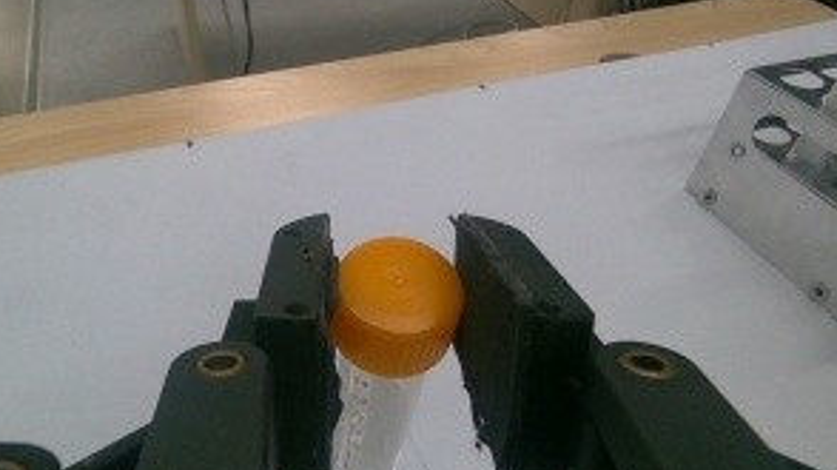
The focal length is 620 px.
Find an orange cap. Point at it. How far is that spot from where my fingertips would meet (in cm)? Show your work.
Where the fingertips would meet: at (384, 270), depth ≈ 11.2 cm
Orange cap: at (399, 280), depth ≈ 9.6 cm
Ahead = object depth - fingertip depth = 9.6 - 11.2 = -1.6 cm
Right of the fingertips ≈ 0.1 cm
Down from the fingertips ≈ 0.1 cm
Distance = √(ahead² + right² + down²) = √((-1.6)² + 0.1² + 0.1²) = 1.6 cm
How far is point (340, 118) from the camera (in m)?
0.392
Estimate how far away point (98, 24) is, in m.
2.038
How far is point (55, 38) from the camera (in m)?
1.970
